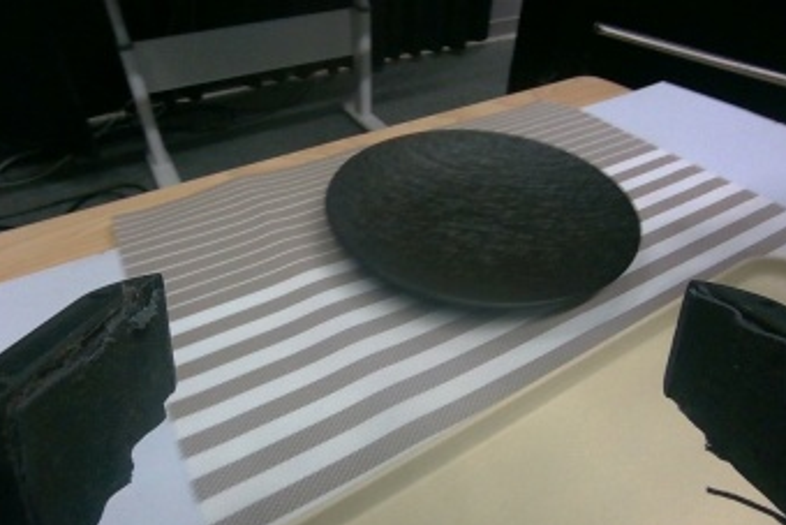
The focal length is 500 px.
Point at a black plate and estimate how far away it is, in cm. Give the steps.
Pixel: (484, 213)
Edge pixels: (327, 219), (639, 219)
Size in the image = 639 - 327 = 312 px
True size ≈ 20.4 cm
Depth = focal length · true size / size in the image = 500 · 20.4 / 312 = 32.7 cm
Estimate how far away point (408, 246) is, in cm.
32.4
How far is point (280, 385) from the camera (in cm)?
25.7
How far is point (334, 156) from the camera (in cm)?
45.1
